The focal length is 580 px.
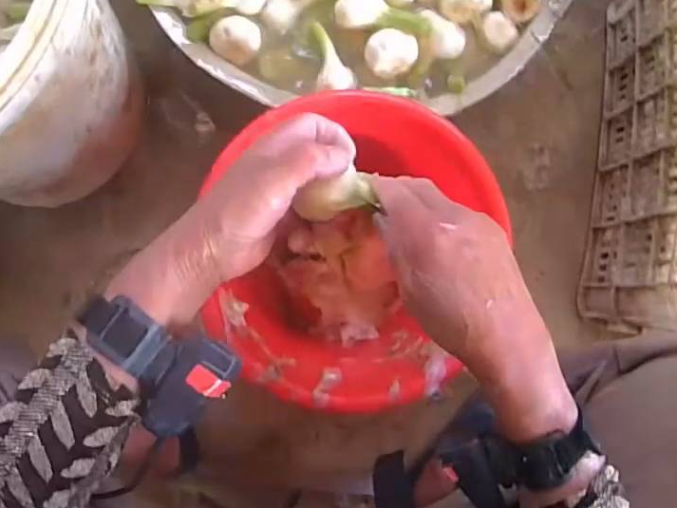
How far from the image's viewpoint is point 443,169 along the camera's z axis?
0.527 m

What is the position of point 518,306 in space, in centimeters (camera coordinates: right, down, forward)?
(10.5, 3.1, 32.8)

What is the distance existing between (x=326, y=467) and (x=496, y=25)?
572mm

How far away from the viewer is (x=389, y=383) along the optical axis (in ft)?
1.701

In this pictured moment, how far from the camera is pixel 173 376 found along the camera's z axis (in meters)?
0.332

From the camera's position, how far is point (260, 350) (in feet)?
1.758

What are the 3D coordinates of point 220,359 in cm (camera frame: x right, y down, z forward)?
(-6.9, 6.3, 33.6)

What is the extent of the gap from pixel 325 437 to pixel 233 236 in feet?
1.513

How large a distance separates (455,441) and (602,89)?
669 mm

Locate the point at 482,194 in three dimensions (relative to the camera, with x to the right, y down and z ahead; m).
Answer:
(0.135, -0.055, 0.530)

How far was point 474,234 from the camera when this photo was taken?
1.074 feet

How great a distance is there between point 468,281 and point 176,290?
0.170 m

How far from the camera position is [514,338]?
323 millimetres

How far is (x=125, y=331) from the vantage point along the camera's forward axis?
320mm

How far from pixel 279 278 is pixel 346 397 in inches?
9.52

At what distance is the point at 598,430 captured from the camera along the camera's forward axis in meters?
0.422

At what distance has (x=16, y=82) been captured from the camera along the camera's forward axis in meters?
0.363
